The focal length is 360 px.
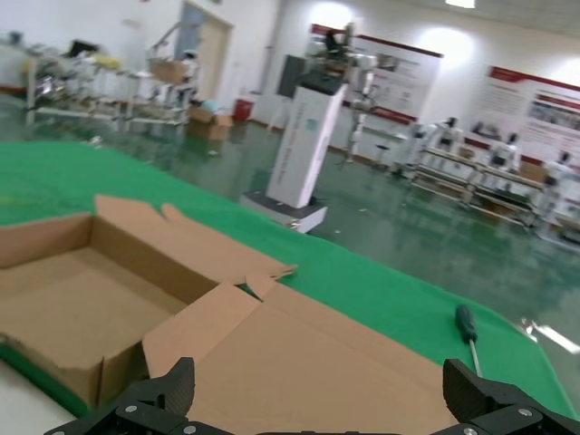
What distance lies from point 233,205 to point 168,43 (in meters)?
5.724

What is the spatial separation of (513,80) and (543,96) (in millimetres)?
509

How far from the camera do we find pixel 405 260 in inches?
124.05

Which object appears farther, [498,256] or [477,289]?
[498,256]

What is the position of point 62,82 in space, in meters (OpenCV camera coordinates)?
(-2.694, -1.610, 4.129)

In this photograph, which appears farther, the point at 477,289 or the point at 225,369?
the point at 477,289

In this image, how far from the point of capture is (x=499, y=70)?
561.6cm

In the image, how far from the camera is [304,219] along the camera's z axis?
2.506 meters

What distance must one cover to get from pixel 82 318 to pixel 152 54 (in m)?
5.995

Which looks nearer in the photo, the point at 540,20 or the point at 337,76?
the point at 337,76

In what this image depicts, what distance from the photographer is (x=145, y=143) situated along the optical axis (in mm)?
4145

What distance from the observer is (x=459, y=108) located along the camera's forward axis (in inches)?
232.86

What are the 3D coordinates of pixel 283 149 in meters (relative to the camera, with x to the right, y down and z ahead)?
(-0.064, -0.507, 2.586)

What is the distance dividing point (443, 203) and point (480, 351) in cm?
556.0

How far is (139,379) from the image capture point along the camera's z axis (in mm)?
331

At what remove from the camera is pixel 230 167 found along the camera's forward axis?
4.215 metres

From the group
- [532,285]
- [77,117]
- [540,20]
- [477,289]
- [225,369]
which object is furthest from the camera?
[540,20]

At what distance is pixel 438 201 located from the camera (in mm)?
5703

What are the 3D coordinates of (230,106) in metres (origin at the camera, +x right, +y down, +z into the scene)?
(-1.176, -2.172, 6.801)

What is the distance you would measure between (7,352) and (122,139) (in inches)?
165.73

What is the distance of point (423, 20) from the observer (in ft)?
19.305

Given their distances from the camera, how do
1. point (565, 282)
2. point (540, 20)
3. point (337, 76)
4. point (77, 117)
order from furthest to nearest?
point (540, 20) → point (77, 117) → point (565, 282) → point (337, 76)

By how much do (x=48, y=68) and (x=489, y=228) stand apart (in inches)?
236.29
